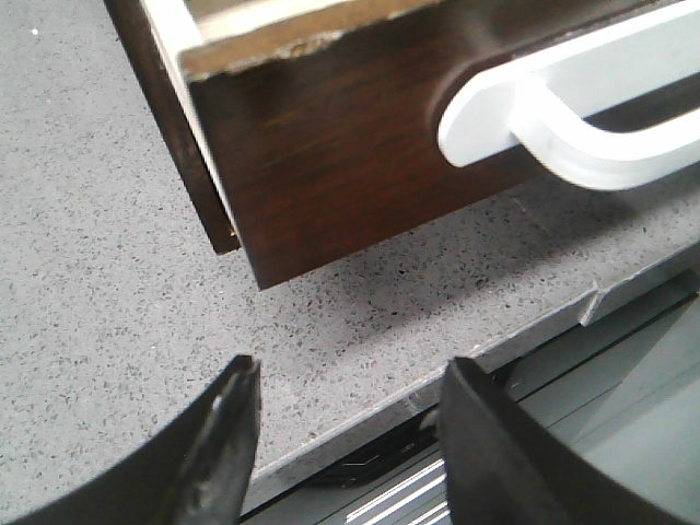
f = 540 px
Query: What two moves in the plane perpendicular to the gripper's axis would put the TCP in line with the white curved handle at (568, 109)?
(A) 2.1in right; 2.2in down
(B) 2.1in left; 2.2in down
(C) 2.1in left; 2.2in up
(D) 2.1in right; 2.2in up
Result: (D)
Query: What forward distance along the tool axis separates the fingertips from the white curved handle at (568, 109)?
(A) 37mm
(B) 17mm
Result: (A)
